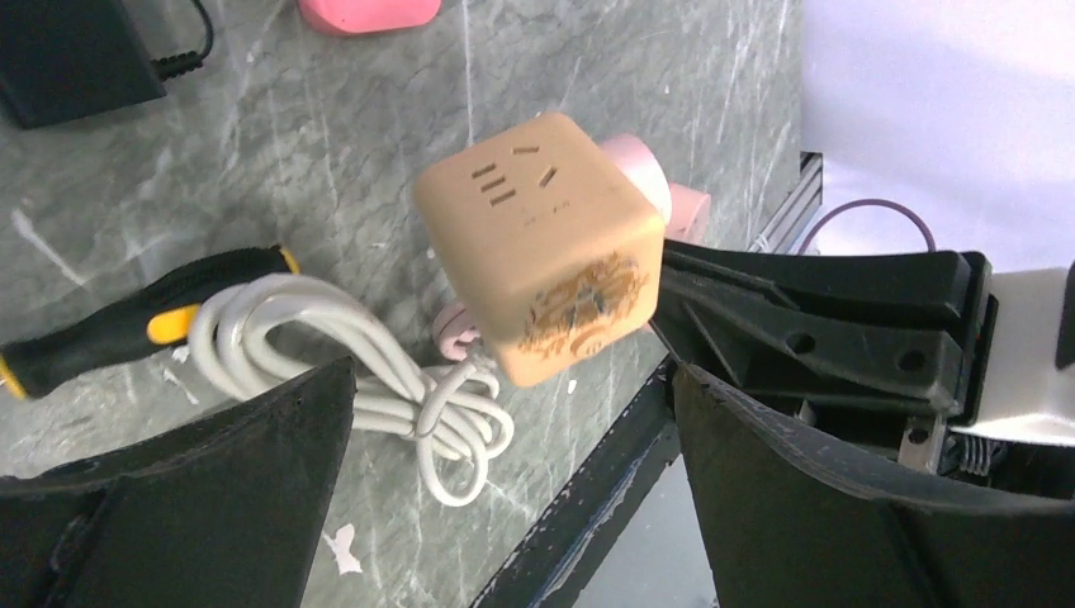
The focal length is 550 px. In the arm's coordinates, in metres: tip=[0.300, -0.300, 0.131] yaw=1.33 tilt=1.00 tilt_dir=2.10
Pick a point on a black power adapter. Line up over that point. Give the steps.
Black power adapter: at (80, 70)
Going straight down, the gripper lands at: (494, 364)
Gap right in the image ≈ -0.067 m
Gap up in the image ≈ 0.077 m
Image right, in the arm's axes = (cos(yaw), sin(yaw)) = (cos(1.33), sin(1.33)) = (0.238, 0.971)
Image up, in the arm's axes = (-sin(yaw), cos(yaw)) = (-0.971, 0.238)
Move = gap right * image right + gap up * image up = -0.067 * (0.238, 0.971) + 0.077 * (-0.971, 0.238) = (-0.091, -0.047) m
New position = tip + move = (0.300, -0.300) + (-0.091, -0.047) = (0.209, -0.347) m
Length of the move = sqrt((-0.091)^2 + (-0.047)^2) = 0.102 m
Lined up already (within 0.02 m)? 0.102 >= 0.02, so no
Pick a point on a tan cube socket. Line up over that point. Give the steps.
Tan cube socket: at (543, 224)
Going straight down, the gripper lands at: (494, 364)
Gap right in the image ≈ 0.008 m
Gap up in the image ≈ 0.039 m
Image right, in the arm's axes = (cos(yaw), sin(yaw)) = (cos(1.33), sin(1.33)) = (0.238, 0.971)
Image up, in the arm's axes = (-sin(yaw), cos(yaw)) = (-0.971, 0.238)
Move = gap right * image right + gap up * image up = 0.008 * (0.238, 0.971) + 0.039 * (-0.971, 0.238) = (-0.036, 0.017) m
New position = tip + move = (0.300, -0.300) + (-0.036, 0.017) = (0.264, -0.283) m
Length of the move = sqrt((-0.036)^2 + 0.017^2) = 0.040 m
Lined up already (within 0.02 m)? 0.040 >= 0.02, so no
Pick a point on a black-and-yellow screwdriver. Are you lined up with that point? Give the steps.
Black-and-yellow screwdriver: at (140, 326)
Going straight down, the gripper lands at: (494, 364)
Gap right in the image ≈ -0.063 m
Gap up in the image ≈ 0.006 m
Image right, in the arm's axes = (cos(yaw), sin(yaw)) = (cos(1.33), sin(1.33)) = (0.238, 0.971)
Image up, in the arm's axes = (-sin(yaw), cos(yaw)) = (-0.971, 0.238)
Move = gap right * image right + gap up * image up = -0.063 * (0.238, 0.971) + 0.006 * (-0.971, 0.238) = (-0.021, -0.060) m
New position = tip + move = (0.300, -0.300) + (-0.021, -0.060) = (0.279, -0.360) m
Length of the move = sqrt((-0.021)^2 + (-0.060)^2) = 0.064 m
Lined up (within 0.02 m)? 0.064 >= 0.02, so no
